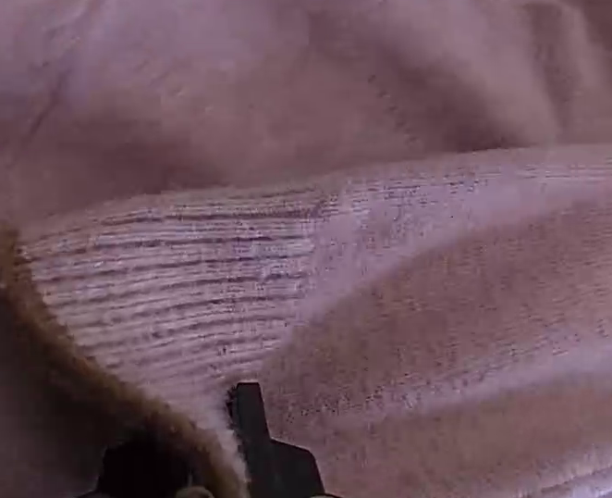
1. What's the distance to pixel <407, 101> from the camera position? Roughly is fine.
It's about 14 centimetres away.
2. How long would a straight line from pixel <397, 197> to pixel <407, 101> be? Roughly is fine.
They're about 3 centimetres apart.
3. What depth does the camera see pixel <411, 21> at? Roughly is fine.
Its depth is about 15 centimetres.
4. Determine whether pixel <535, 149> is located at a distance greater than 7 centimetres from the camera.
yes
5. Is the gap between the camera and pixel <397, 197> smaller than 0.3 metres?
yes
